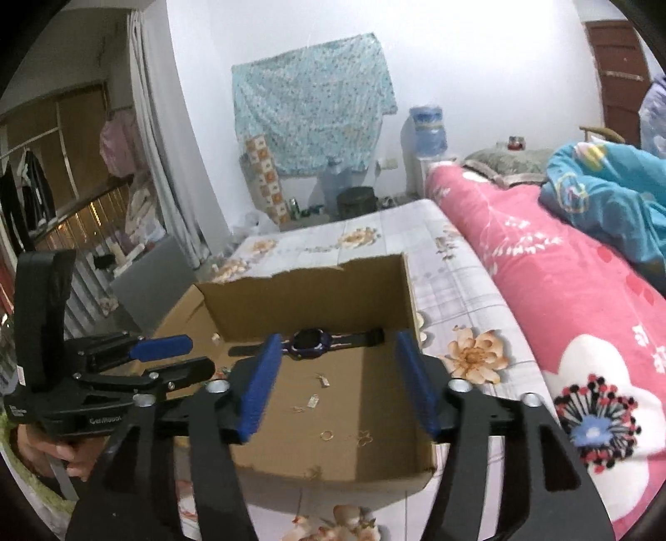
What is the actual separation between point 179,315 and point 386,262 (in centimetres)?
27.4

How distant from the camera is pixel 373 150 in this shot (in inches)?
72.60

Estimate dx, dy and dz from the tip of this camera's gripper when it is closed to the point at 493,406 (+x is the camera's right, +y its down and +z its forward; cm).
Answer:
(4.8, 0.6, -6.6)

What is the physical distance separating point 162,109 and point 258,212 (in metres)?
1.138

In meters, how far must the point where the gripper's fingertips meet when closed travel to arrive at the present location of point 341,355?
0.193

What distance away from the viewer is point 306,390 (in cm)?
27.6

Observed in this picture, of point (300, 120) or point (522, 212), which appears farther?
point (300, 120)

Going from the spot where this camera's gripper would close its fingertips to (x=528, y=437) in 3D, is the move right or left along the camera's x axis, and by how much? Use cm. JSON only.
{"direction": "right", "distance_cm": 5.0}

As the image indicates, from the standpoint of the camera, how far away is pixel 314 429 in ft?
0.762

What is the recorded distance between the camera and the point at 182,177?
148.8cm

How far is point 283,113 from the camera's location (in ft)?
5.642

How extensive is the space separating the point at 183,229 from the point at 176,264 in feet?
1.185

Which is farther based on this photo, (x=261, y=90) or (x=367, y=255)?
(x=261, y=90)

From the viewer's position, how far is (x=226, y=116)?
65.62 inches

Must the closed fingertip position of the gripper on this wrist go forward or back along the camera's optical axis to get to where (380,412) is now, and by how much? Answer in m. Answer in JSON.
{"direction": "forward", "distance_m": 0.105}

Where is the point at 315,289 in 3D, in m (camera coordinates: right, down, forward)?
(-0.031, 0.019, 0.306)

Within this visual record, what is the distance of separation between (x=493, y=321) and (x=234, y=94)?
232.4 centimetres

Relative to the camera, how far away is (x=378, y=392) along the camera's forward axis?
0.256 metres

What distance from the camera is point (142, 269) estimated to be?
119.0 centimetres

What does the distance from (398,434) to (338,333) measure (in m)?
0.162

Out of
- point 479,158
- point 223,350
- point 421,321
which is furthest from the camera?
point 479,158

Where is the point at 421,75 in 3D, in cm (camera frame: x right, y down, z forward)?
(60.1, -147.9, 142.6)

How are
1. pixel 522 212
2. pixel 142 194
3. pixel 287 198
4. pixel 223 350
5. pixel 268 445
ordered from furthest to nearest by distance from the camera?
1. pixel 287 198
2. pixel 142 194
3. pixel 522 212
4. pixel 223 350
5. pixel 268 445

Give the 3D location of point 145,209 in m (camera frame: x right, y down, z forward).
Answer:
(-1.469, -0.477, 1.470)

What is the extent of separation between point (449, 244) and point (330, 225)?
0.350 meters

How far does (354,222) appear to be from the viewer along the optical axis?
0.674m
